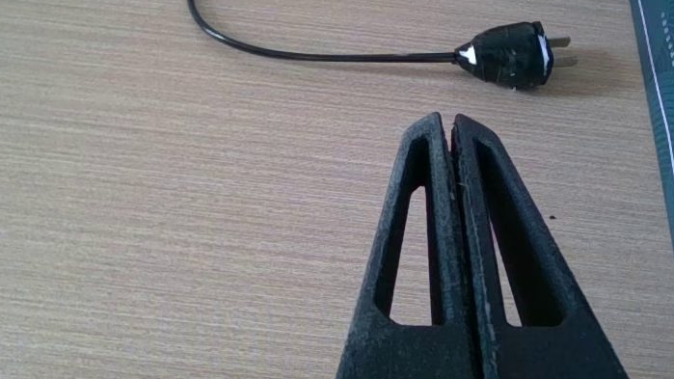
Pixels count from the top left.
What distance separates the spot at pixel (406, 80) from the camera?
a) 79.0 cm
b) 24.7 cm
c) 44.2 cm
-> b)
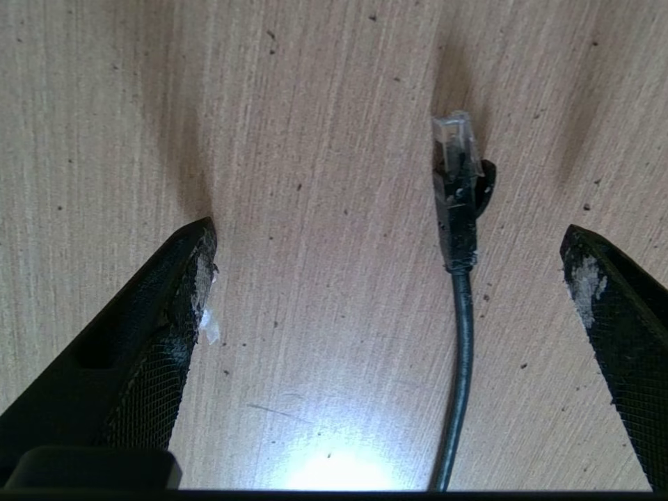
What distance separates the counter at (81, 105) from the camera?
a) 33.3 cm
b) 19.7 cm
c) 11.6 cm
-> c)
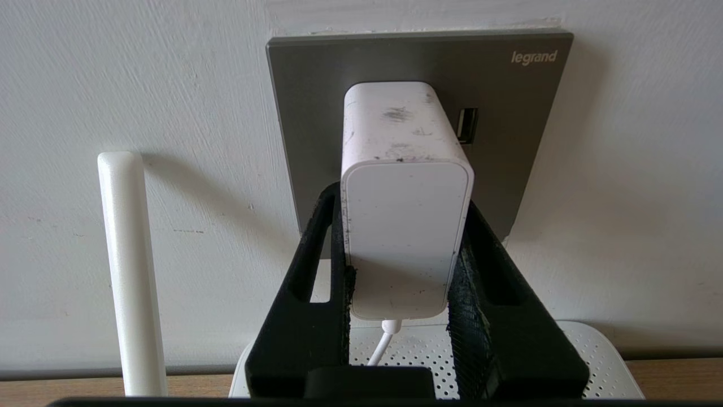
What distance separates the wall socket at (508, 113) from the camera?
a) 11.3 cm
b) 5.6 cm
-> a)
